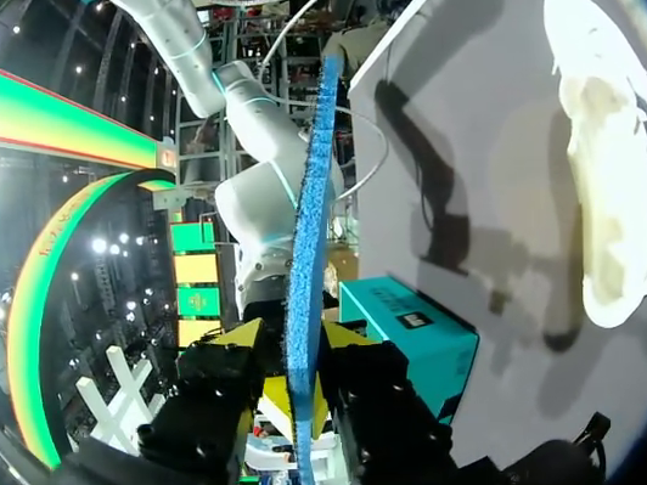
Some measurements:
Between the spot at x=354, y=305 and the spot at x=136, y=377, the nearer to the camera turns out to be the spot at x=354, y=305.
The camera sees the spot at x=95, y=285 at a depth of 3.82 m.
The range offset of the spot at x=134, y=294 beyond the spot at x=96, y=344 is 1.58 m.
The depth of the spot at x=273, y=69 is 2.09 m.
The spot at x=99, y=236 appears at a camera distance of 3.95 m.
